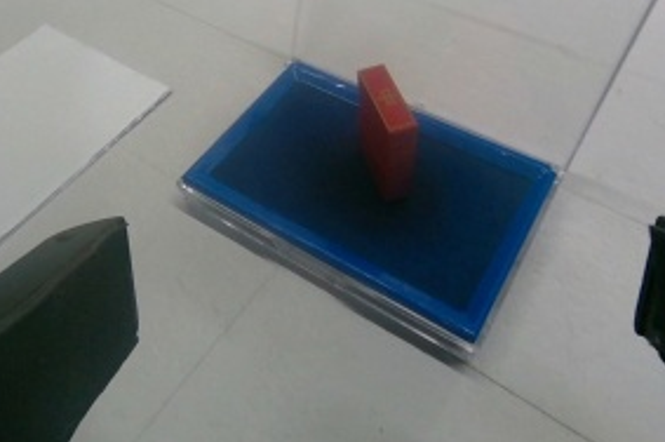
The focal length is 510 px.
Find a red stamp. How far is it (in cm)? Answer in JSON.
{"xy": [386, 130], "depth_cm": 17.1}
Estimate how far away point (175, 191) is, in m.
0.23
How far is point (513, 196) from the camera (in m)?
0.20
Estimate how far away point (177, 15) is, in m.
0.30
